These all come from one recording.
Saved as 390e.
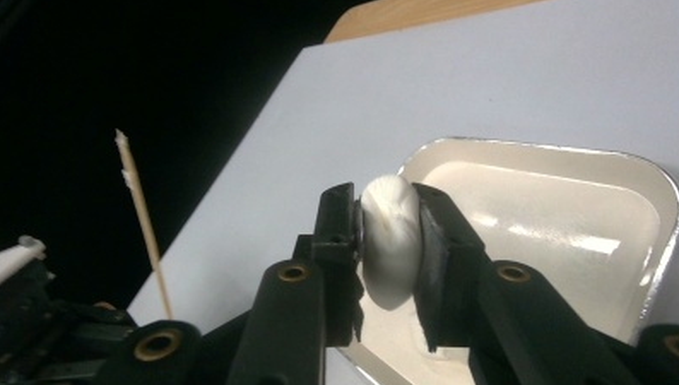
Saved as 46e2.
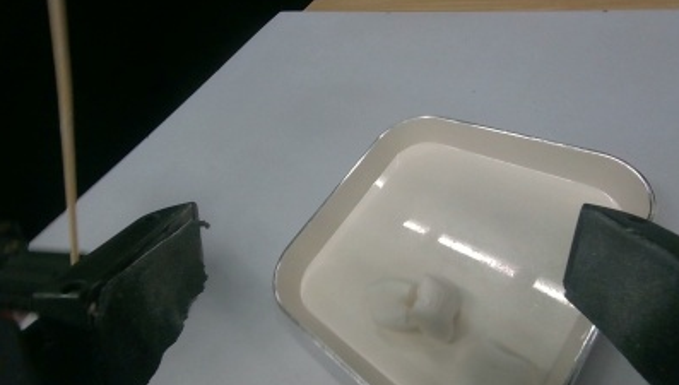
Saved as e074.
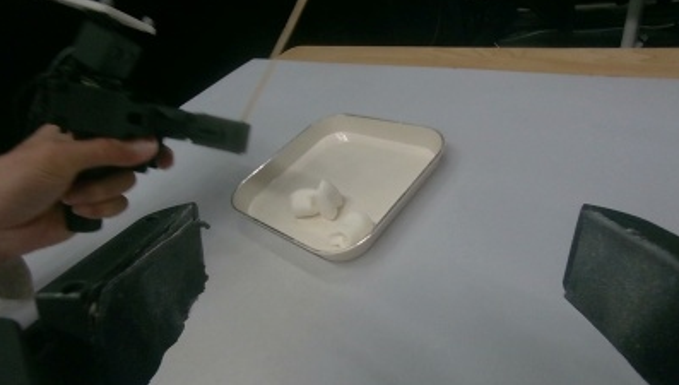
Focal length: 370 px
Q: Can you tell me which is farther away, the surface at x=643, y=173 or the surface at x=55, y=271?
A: the surface at x=55, y=271
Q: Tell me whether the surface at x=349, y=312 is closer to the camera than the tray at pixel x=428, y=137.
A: yep
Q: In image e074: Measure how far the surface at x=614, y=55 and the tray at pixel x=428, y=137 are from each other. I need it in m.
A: about 0.241 metres
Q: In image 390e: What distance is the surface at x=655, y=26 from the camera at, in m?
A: about 0.208 metres
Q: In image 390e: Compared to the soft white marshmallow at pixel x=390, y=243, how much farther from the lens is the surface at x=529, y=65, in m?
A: about 0.165 metres
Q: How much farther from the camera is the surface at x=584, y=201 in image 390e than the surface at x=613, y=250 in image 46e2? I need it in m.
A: 0.110 metres
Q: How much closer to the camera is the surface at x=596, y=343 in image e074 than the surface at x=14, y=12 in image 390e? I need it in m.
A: 0.610 metres
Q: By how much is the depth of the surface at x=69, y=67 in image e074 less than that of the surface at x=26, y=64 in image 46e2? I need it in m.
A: 0.361 metres
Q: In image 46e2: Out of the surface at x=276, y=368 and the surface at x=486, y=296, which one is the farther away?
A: the surface at x=276, y=368
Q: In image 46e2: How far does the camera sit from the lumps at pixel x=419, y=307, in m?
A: about 0.161 metres
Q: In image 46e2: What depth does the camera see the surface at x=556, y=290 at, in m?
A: about 0.162 metres
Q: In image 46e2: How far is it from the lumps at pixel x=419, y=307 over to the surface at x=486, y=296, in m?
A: about 0.037 metres
